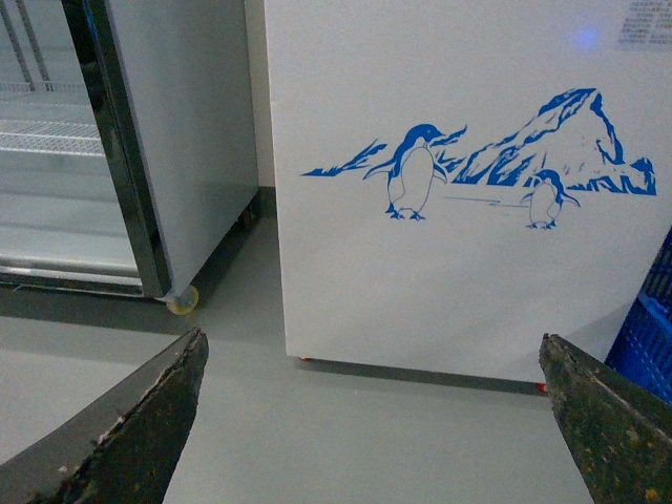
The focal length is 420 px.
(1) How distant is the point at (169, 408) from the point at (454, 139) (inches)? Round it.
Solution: I'd say 19 inches.
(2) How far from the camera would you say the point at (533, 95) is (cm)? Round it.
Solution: It's about 46 centimeters away.
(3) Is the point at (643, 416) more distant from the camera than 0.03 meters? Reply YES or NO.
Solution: YES
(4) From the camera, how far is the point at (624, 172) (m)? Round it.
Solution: That's 0.49 meters.
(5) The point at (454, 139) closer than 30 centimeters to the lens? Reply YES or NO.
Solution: NO
